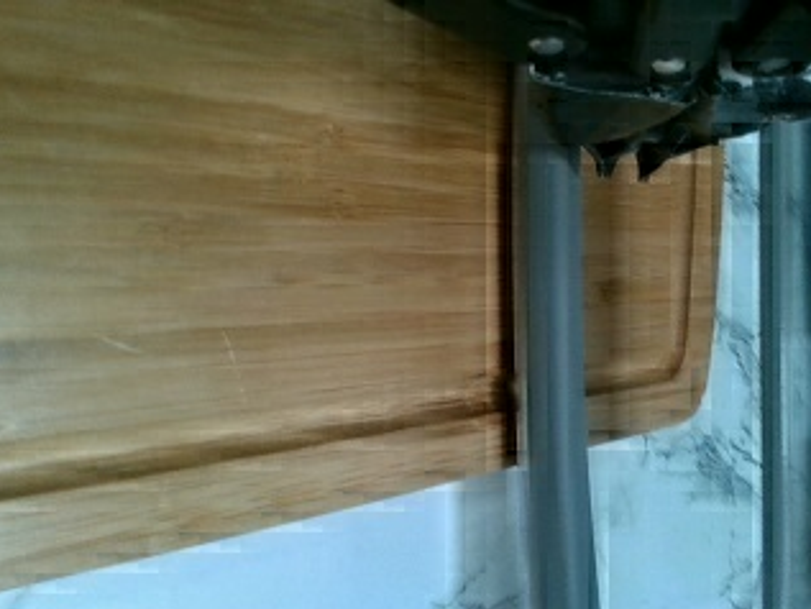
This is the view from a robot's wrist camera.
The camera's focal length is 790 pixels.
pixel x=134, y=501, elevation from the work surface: 18 mm.
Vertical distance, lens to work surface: 164 mm.
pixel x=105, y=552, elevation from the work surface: 18 mm.
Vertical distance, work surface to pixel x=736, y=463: 0 mm.
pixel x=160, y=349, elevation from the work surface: 18 mm.
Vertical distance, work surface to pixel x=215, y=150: 17 mm.
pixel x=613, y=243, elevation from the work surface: 19 mm.
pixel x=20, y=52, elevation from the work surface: 17 mm.
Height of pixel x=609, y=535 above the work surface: 0 mm.
